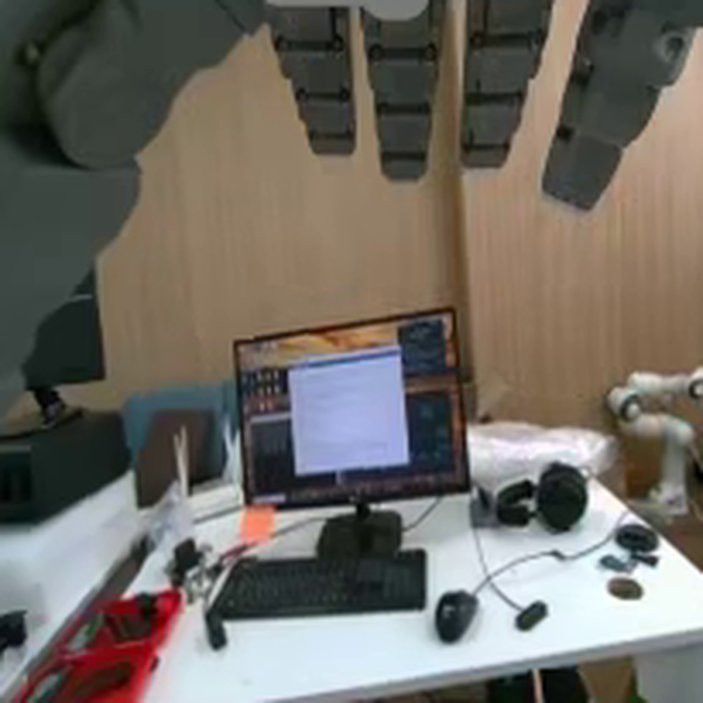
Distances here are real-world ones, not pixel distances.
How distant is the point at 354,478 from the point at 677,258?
2435mm

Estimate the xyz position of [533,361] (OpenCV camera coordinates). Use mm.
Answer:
(984, 42, 2509)

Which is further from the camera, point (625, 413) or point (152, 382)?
point (152, 382)

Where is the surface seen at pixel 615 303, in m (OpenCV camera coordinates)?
(1.452, -0.199, 2.517)

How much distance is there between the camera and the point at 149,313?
274.6cm

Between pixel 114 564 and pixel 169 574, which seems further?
pixel 114 564

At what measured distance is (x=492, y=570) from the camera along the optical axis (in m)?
0.94

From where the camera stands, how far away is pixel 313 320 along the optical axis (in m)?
2.74

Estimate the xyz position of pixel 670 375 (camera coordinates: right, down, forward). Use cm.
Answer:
(182.7, 10.4, 261.0)

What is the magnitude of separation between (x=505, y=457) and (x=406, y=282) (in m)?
1.68

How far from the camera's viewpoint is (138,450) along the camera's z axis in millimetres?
2557

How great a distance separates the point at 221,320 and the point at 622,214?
2315 mm

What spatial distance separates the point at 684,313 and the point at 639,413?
625mm

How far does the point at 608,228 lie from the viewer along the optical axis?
2.50 m

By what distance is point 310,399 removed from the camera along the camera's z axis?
1117mm

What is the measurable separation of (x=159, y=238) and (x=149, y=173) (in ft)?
0.93

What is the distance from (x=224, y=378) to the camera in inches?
108.84

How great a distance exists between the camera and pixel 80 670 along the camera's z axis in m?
0.85

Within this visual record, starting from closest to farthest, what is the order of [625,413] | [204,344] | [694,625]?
[694,625] < [625,413] < [204,344]

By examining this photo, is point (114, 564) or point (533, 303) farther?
point (533, 303)

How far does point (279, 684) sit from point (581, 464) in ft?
2.58

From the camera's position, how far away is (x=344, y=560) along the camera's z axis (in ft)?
3.38

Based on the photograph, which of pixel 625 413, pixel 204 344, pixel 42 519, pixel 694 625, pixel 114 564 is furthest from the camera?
pixel 204 344
